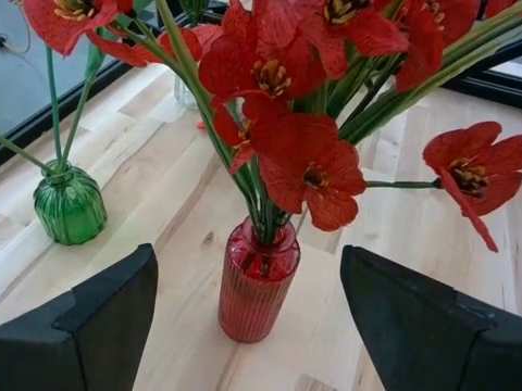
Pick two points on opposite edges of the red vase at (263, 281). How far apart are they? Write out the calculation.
Actual size: about 4.9 cm
Endpoints: (222, 276), (289, 285)
Apparent size = sqrt((289 - 222)^2 + (285 - 276)^2) = 68 px
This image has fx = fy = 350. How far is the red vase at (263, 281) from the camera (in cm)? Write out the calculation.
Distance from the camera = focal length * actual size / apparent size = 350 * 4.9 / 68 = 25.2 cm
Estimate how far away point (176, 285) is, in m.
0.34
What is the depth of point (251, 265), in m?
0.23
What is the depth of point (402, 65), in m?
0.10
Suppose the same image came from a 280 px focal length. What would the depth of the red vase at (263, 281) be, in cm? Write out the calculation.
Distance from the camera = focal length * actual size / apparent size = 280 * 4.9 / 68 = 20.2 cm
